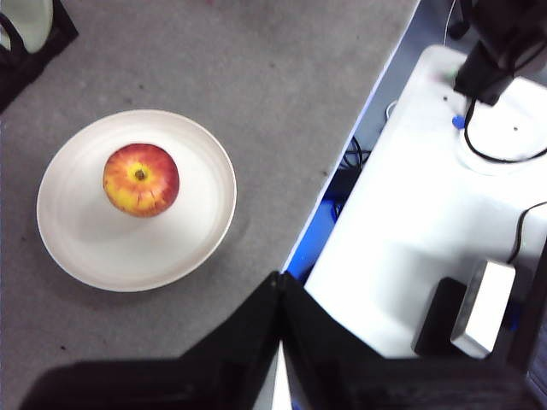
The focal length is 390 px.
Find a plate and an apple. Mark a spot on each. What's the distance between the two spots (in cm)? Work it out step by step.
Plate: pixel (116, 251), depth ≈ 40.2 cm
Apple: pixel (141, 184), depth ≈ 37.6 cm
Offset in the image plane ≈ 7.7 cm
Depth offset = 40.2 − 37.6 = 2.6 cm
Total distance = √(offset in the image plane² + depth offset²) = √(7.7² + 2.6²) = 8.1 cm
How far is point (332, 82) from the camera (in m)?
0.494
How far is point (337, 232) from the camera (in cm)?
42.8
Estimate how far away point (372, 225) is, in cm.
43.3
